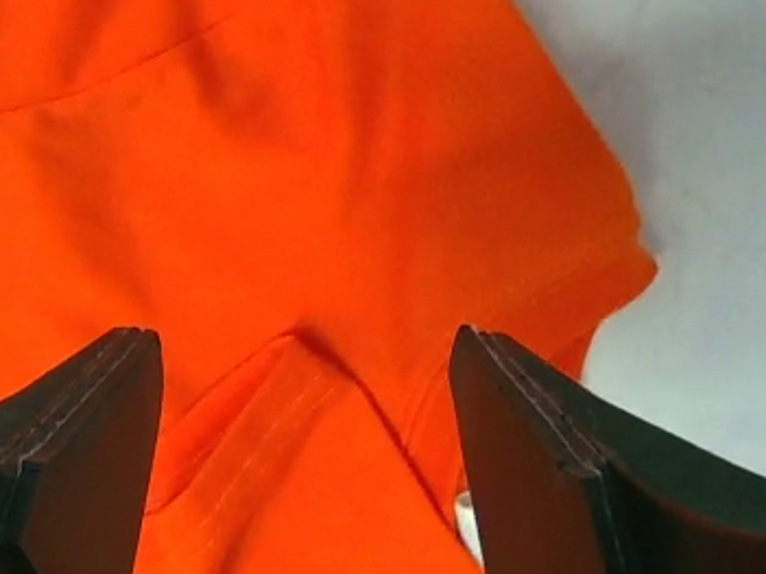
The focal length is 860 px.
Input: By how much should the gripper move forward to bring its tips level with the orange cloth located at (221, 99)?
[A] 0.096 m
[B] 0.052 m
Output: A
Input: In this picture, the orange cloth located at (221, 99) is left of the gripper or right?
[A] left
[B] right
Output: A
